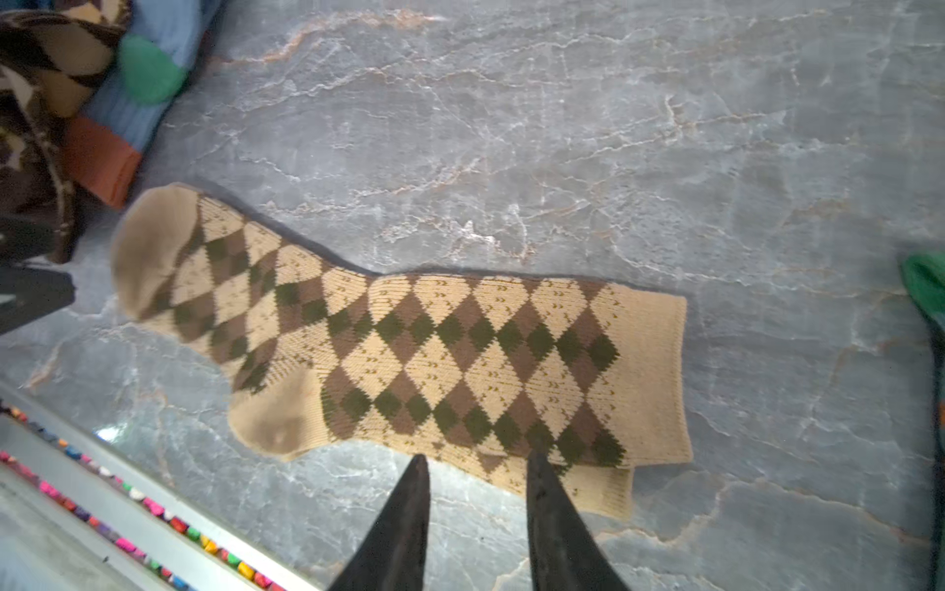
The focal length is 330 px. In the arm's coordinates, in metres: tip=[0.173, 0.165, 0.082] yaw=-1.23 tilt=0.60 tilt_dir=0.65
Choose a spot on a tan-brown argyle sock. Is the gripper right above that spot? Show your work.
Tan-brown argyle sock: pixel (470, 372)
Going straight down, the gripper lands at: (504, 415)
Gap right in the image ≈ -0.017 m
Gap up in the image ≈ 0.018 m
Image right, in the arm's axes = (cos(yaw), sin(yaw)) = (cos(-1.23), sin(-1.23)) = (0.334, -0.942)
Image up, in the arm's axes = (-sin(yaw), cos(yaw)) = (0.942, 0.334)
Move = gap right × image right + gap up × image up = -0.017 × (0.334, -0.942) + 0.018 × (0.942, 0.334) = (0.011, 0.022) m
New position = tip + move = (0.173, 0.165) + (0.011, 0.022) = (0.184, 0.187) m
Length of the move = √(0.011² + 0.022²) = 0.025 m
Lined up (within 0.02 m)? 0.025 ≥ 0.02, so no
